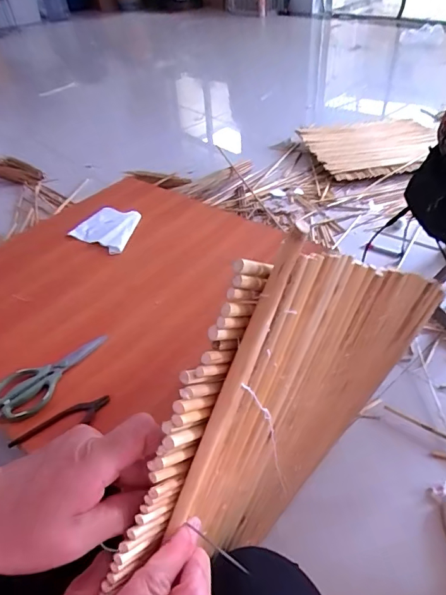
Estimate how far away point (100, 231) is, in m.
1.13
